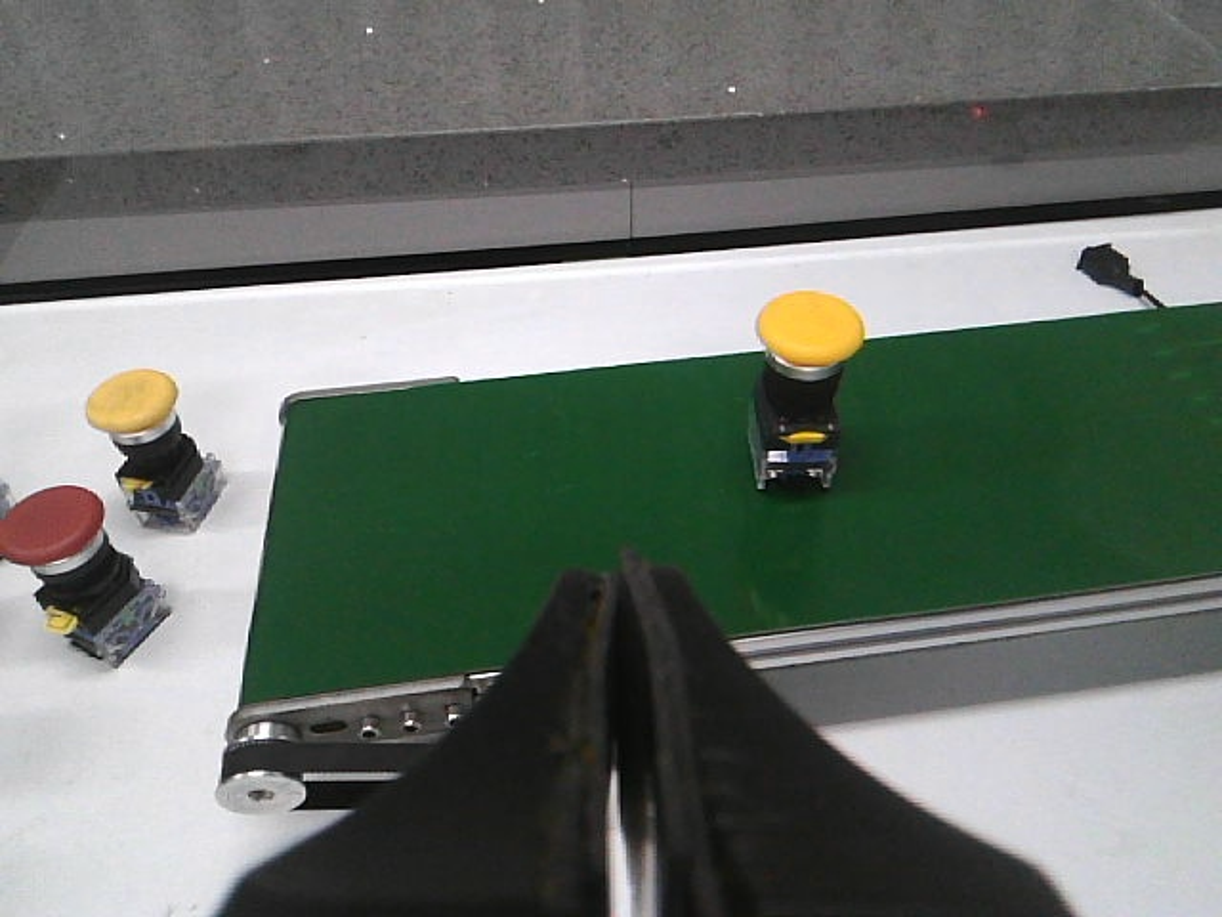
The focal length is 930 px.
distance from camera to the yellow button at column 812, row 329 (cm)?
33.0 centimeters
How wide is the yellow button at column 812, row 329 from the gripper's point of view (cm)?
3.7 centimeters
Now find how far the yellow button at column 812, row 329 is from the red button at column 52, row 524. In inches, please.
11.6 inches
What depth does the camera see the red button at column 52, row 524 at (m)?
0.361 meters
